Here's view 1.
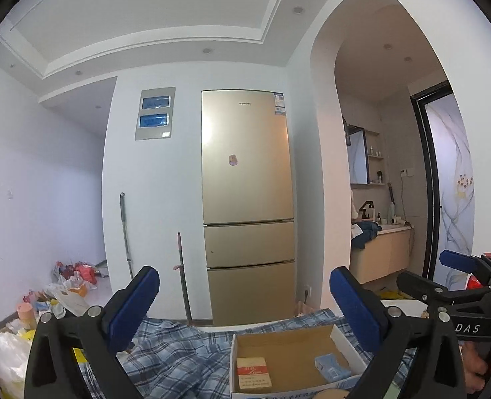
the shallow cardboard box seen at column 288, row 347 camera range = 37.4cm
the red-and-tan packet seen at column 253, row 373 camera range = 27.0cm
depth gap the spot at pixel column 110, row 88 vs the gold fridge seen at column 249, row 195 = 55.7cm
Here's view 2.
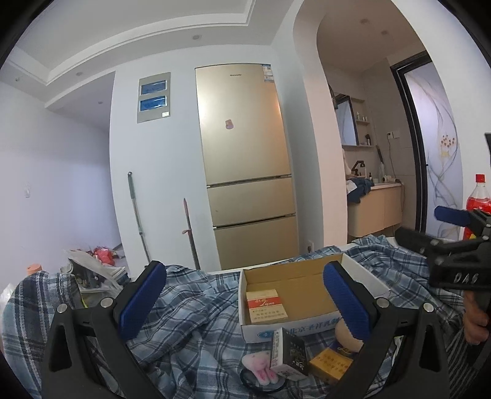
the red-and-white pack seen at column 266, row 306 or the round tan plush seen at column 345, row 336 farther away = the red-and-white pack
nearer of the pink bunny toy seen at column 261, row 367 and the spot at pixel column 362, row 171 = the pink bunny toy seen at column 261, row 367
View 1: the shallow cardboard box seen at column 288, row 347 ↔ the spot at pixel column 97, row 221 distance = 364.6cm
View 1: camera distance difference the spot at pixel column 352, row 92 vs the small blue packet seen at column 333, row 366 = 161.3cm
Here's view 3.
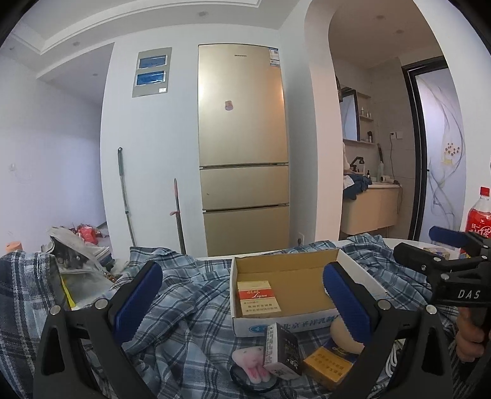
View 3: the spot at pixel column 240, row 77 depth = 100.5cm
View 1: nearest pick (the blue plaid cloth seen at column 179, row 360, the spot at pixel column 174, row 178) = the blue plaid cloth seen at column 179, row 360
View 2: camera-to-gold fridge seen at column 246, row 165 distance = 109.8cm
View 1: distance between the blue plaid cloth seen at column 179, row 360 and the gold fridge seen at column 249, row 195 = 92.6cm
